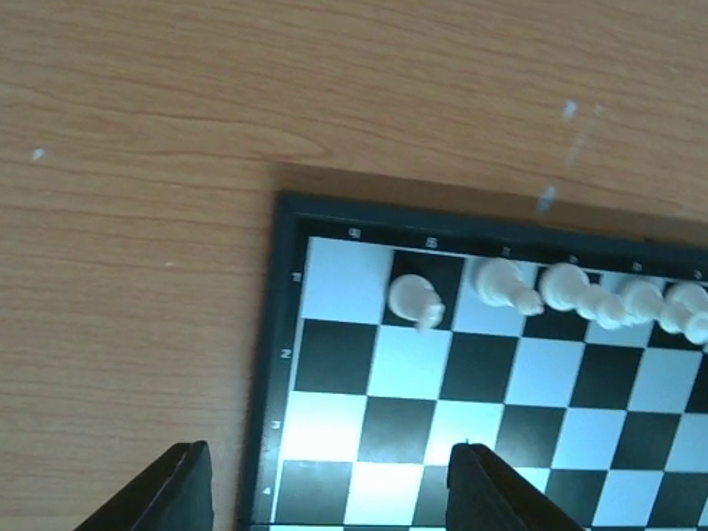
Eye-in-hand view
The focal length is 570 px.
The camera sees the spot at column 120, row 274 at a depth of 0.218 m.
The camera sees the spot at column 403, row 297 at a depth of 0.221 m.
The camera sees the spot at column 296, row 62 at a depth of 0.214 m.
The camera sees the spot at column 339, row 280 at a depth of 0.221 m.
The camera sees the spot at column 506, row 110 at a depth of 0.236 m.
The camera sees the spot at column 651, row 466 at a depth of 0.278 m.
